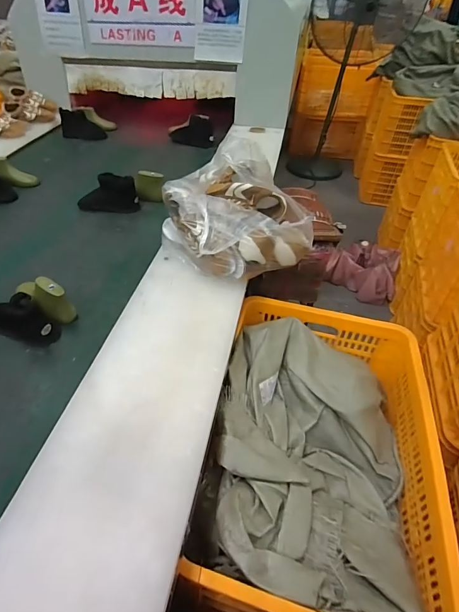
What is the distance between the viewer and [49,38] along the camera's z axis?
155.2 cm

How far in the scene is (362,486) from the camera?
2.541 ft

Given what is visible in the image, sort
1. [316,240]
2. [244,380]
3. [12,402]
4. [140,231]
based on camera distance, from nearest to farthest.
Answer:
[12,402] < [244,380] < [140,231] < [316,240]

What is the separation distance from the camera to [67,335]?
780mm

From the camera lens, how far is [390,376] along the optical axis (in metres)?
0.984

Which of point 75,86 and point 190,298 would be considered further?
point 75,86

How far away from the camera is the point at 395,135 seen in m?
2.473

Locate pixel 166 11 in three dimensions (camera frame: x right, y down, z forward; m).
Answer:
(-0.263, -1.244, 1.404)

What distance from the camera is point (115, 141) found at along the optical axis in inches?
66.10

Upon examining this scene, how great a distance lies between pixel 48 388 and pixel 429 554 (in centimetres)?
72.1

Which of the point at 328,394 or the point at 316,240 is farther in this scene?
the point at 316,240

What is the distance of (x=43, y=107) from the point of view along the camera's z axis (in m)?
1.664

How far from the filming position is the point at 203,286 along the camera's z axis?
0.841 meters

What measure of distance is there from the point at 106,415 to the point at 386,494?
0.579 meters

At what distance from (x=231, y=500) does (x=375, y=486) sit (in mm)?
354

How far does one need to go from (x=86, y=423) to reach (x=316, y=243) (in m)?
1.004

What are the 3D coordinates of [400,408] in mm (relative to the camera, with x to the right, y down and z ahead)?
(399, 237, 924)

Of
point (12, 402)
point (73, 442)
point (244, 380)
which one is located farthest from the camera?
point (244, 380)

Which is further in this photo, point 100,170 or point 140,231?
point 100,170

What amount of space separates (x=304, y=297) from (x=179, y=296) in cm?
84.4

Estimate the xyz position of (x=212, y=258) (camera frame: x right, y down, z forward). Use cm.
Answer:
(-4.1, -11.1, 82.2)

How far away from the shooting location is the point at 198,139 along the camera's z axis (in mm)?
1614

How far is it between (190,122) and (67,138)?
1.986ft
